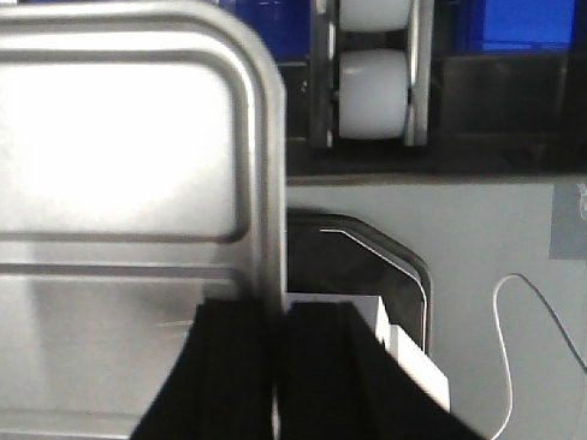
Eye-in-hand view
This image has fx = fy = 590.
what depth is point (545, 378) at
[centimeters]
91.3
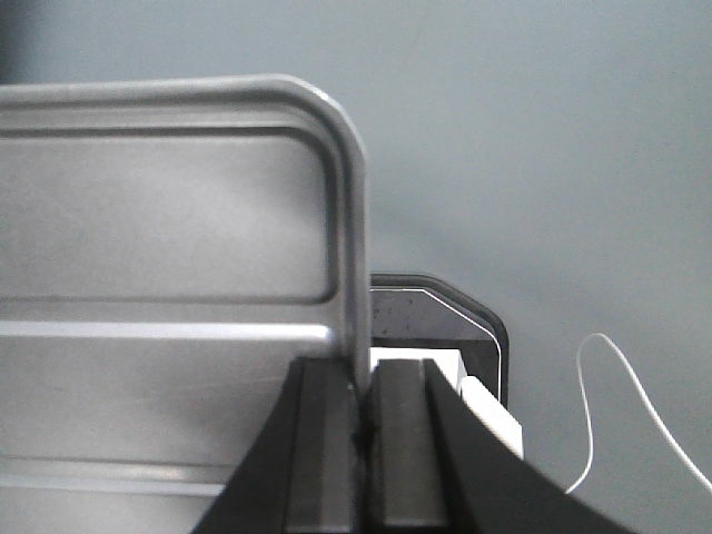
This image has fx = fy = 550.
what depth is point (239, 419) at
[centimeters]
12.4
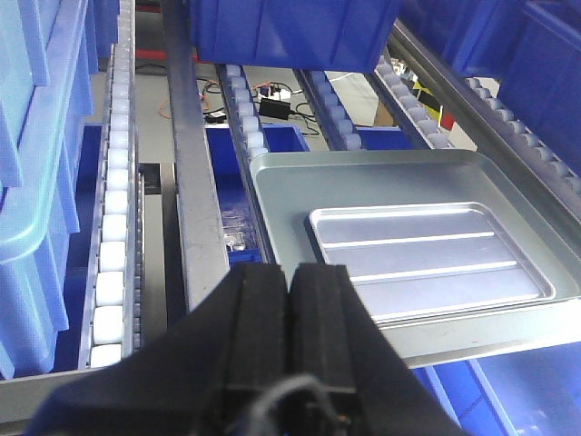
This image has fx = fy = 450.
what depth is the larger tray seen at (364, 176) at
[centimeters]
55.4
